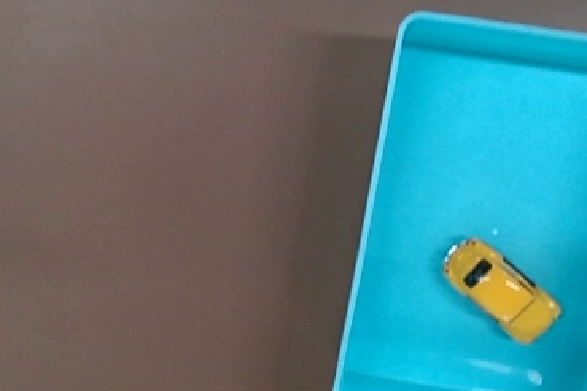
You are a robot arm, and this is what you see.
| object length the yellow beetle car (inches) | 4.0 |
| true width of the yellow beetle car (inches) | 1.7 |
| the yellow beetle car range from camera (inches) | 19.8 |
